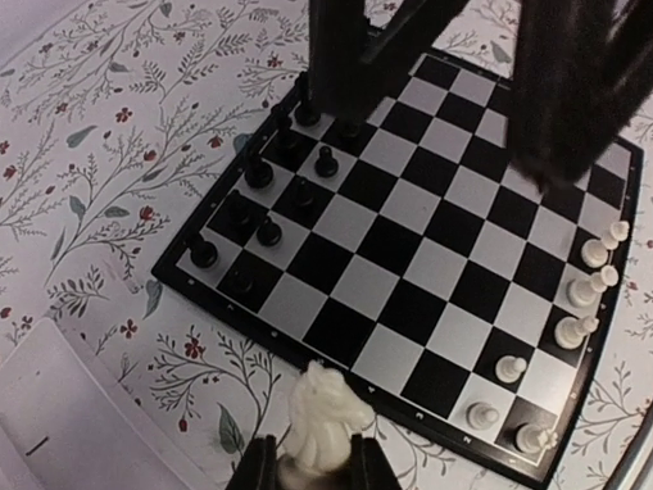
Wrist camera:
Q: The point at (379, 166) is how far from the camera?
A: ~0.295 metres
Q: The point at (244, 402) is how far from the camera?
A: ~0.252 metres
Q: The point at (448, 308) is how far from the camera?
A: ~0.254 metres
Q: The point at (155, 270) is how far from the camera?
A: ~0.272 metres
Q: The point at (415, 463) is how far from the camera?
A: ~0.234 metres
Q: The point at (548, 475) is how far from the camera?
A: ~0.211 metres
